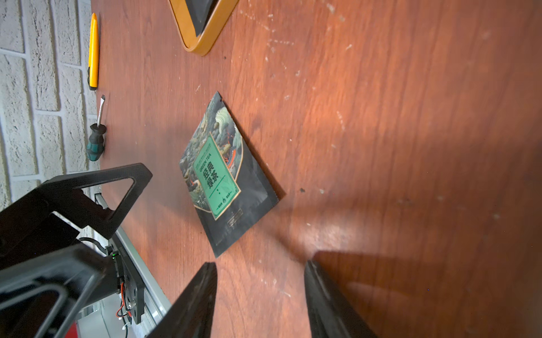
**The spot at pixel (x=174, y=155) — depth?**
0.188 m.

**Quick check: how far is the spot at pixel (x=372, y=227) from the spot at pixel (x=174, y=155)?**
0.175 m.

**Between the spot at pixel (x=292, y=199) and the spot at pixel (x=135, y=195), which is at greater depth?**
The spot at pixel (x=135, y=195).

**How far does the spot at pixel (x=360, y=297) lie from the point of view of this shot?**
0.081 m.

